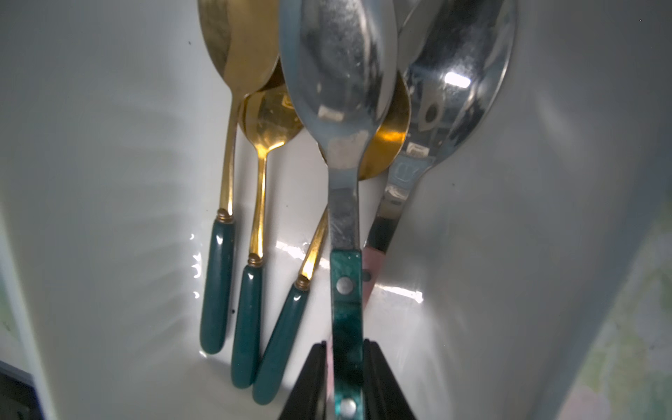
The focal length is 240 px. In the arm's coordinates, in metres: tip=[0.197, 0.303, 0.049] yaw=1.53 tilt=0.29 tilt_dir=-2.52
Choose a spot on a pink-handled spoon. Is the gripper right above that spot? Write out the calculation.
Pink-handled spoon: at (454, 90)
Where the gripper would land: (337, 348)
Gap right in the picture ≈ 0.042 m
Gap up in the picture ≈ 0.095 m
Picture right, in the arm's axes = (cos(yaw), sin(yaw)) = (cos(1.53), sin(1.53)) = (0.041, 0.999)
Picture up, in the arm's axes = (-sin(yaw), cos(yaw)) = (-0.999, 0.041)
Move = gap right * picture right + gap up * picture up = 0.042 * (0.041, 0.999) + 0.095 * (-0.999, 0.041) = (-0.093, 0.046) m
Target = tip + move = (0.197, 0.303) + (-0.093, 0.046) = (0.104, 0.349) m
Length of the move = sqrt((-0.093)^2 + 0.046^2) = 0.104 m
Lined up (within 0.02 m)? 0.104 >= 0.02, so no
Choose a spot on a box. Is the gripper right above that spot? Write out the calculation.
Box: at (109, 146)
Where the gripper would land: (337, 348)
Gap right in the picture ≈ -0.086 m
Gap up in the picture ≈ 0.074 m
Picture right, in the arm's axes = (cos(yaw), sin(yaw)) = (cos(1.53), sin(1.53)) = (0.041, 0.999)
Picture up, in the arm's axes = (-sin(yaw), cos(yaw)) = (-0.999, 0.041)
Move = gap right * picture right + gap up * picture up = -0.086 * (0.041, 0.999) + 0.074 * (-0.999, 0.041) = (-0.077, -0.083) m
Target = tip + move = (0.197, 0.303) + (-0.077, -0.083) = (0.120, 0.220) m
Length of the move = sqrt((-0.077)^2 + (-0.083)^2) = 0.113 m
Lined up (within 0.02 m)? 0.113 >= 0.02, so no
